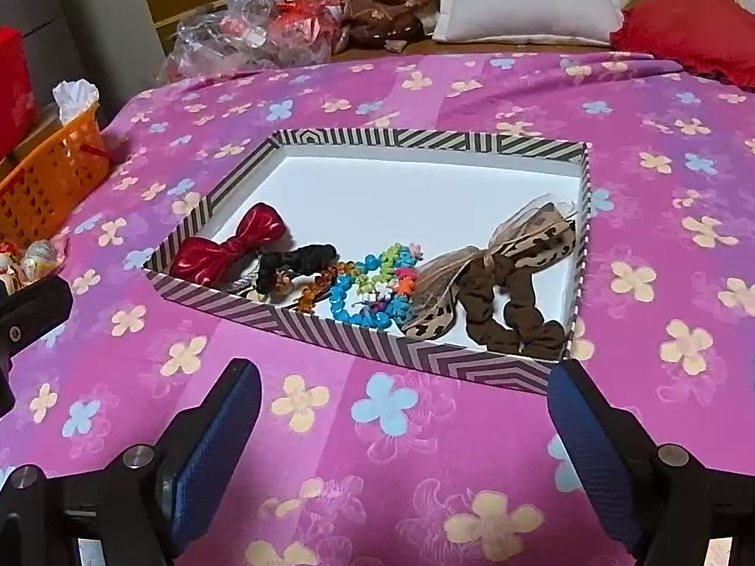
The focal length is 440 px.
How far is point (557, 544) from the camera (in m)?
0.17
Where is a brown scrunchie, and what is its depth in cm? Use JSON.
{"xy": [542, 337], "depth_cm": 23.0}
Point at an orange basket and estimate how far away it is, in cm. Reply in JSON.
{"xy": [27, 209], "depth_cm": 44.1}
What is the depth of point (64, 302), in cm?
13.3
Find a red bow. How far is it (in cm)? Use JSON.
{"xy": [201, 260], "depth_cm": 33.9}
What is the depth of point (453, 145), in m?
0.40
